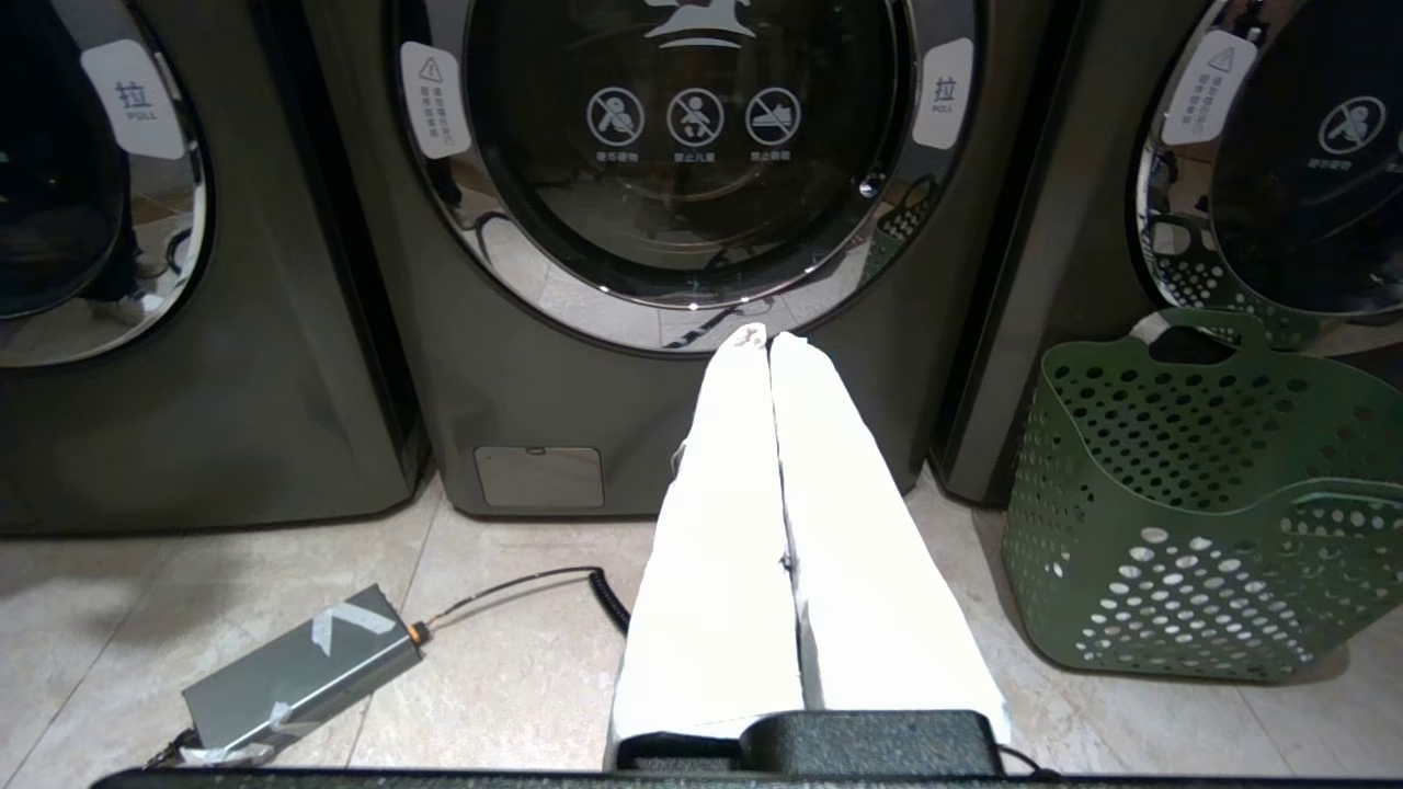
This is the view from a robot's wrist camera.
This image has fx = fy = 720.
To pick up the small grey box at <285, 688>, how wide is it across?
1) 5.0 cm
2) 22.6 cm
3) 10.6 cm
4) 48.0 cm
3) 10.6 cm
Quick one: depth of the basket at <1206, 535>?
1) 64.2 cm
2) 136.4 cm
3) 93.6 cm
1) 64.2 cm
Distance, the small grey box at <285, 688> to the basket at <1206, 535>?
1) 191.4 cm
2) 132.5 cm
3) 91.7 cm
3) 91.7 cm
